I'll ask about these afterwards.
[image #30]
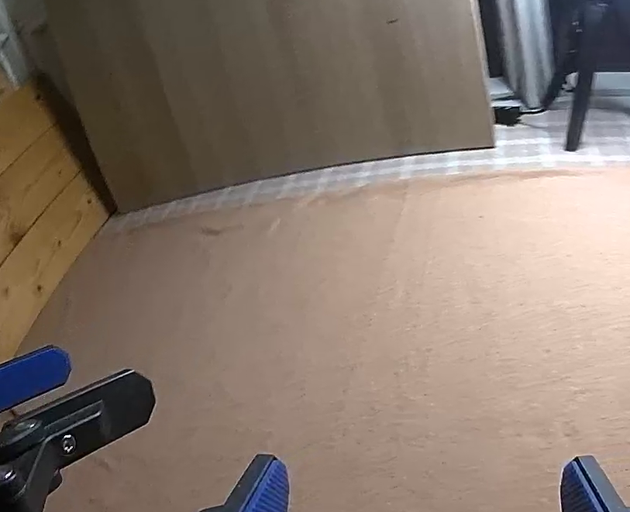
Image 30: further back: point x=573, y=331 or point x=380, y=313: Point x=380, y=313
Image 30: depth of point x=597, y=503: 7.4cm
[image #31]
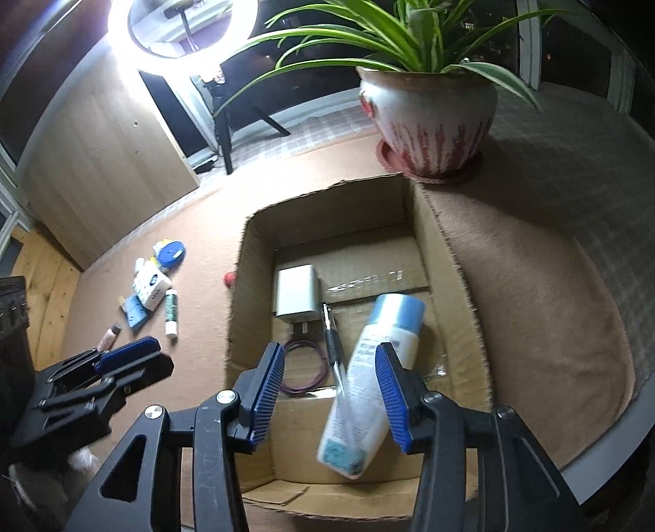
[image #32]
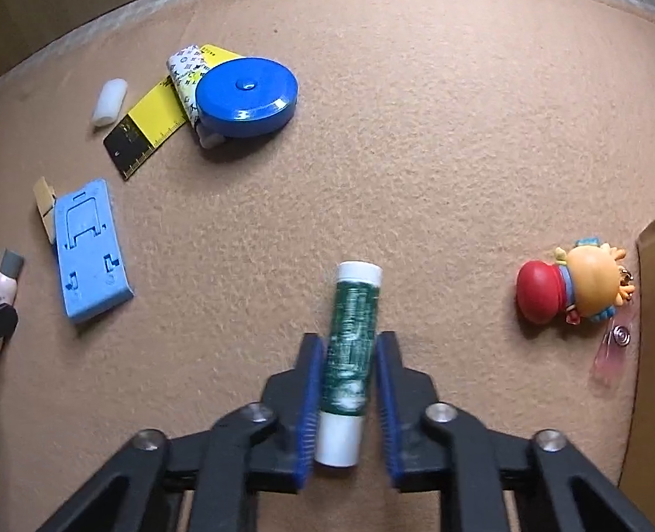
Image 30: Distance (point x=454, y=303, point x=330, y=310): 9.7cm
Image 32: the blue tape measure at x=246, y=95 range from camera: 14.8cm
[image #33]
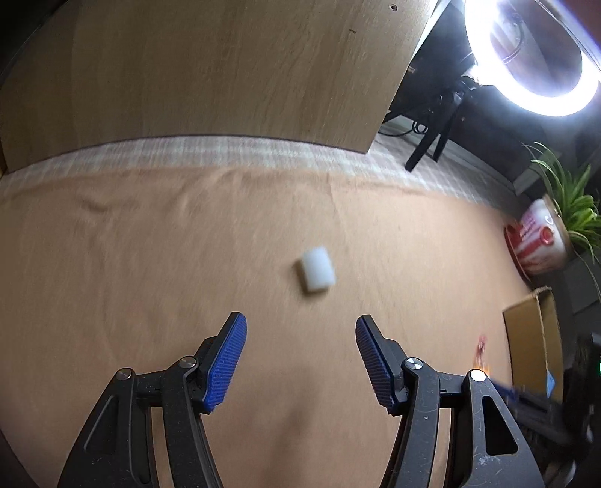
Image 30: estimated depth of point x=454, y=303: 33.0cm
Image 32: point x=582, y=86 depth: 14.1cm
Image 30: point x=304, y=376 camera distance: 33.2cm
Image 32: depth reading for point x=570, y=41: 15.0cm
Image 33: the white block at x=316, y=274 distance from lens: 16.4cm
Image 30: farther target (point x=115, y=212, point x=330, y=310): Point x=115, y=212
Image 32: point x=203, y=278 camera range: 14.7cm
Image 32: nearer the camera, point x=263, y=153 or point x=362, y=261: Point x=362, y=261
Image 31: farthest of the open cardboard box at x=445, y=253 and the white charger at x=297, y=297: The white charger
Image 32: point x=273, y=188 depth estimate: 15.3cm
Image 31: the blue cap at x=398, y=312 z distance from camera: 18.4cm
